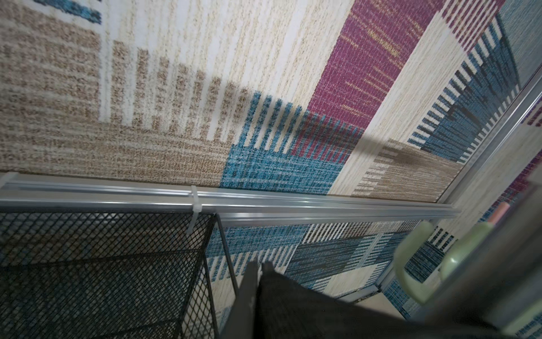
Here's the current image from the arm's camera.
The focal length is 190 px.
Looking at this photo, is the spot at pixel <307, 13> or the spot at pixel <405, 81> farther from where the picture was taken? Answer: spot at pixel <405, 81>
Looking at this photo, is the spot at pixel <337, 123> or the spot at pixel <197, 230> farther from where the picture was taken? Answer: spot at pixel <337, 123>
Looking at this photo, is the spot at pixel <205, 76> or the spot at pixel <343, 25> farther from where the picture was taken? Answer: spot at pixel <343, 25>
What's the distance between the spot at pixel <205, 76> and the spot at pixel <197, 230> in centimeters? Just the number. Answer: 14.2
